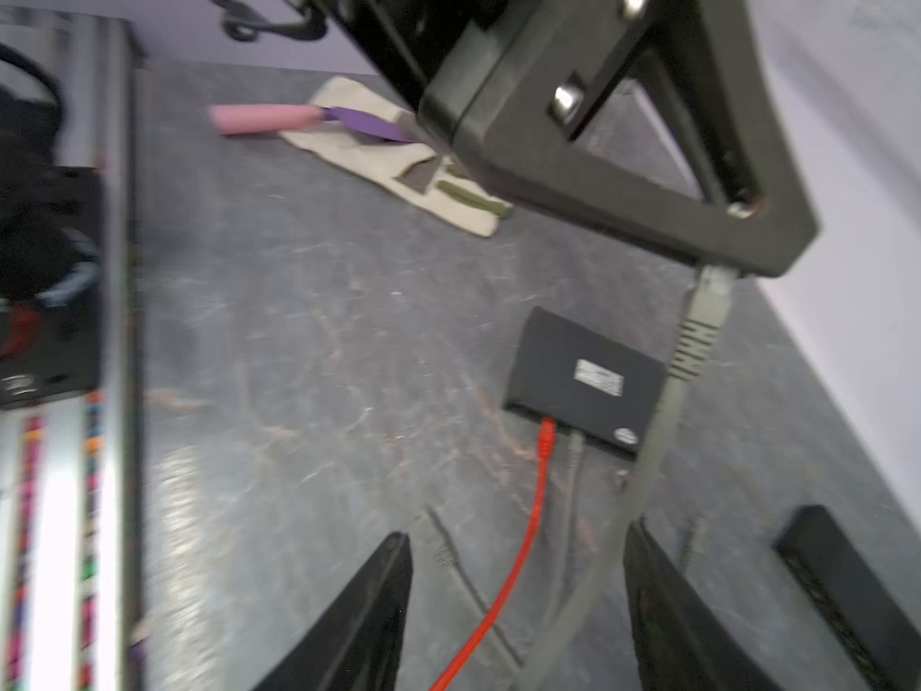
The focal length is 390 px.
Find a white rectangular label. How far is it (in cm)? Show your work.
Location: (593, 375)
Endpoints: (575, 367), (621, 387)
Span in the image = sqrt((621 - 575)^2 + (387 - 367)^2) = 50 px
Actual span: about 5.0 cm
Distance = focal length * actual span / span in the image = 390 * 5.0 / 50 = 39.0 cm
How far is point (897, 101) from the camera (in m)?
0.438
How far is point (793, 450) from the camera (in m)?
0.454
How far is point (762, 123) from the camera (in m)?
0.084
